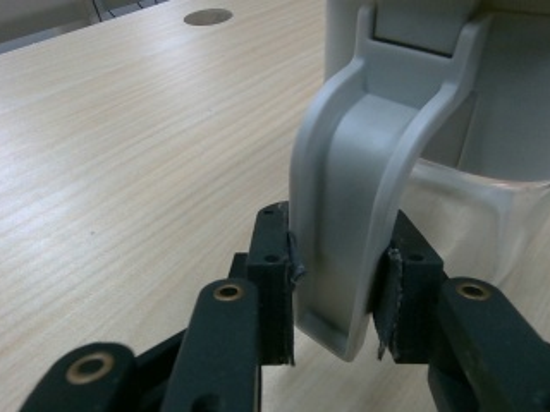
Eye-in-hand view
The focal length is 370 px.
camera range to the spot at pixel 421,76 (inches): 2.6
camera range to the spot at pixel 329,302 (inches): 3.4
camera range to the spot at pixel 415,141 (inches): 2.4
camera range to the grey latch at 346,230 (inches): 3.0
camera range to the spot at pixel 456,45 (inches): 2.4
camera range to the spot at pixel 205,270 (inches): 6.1
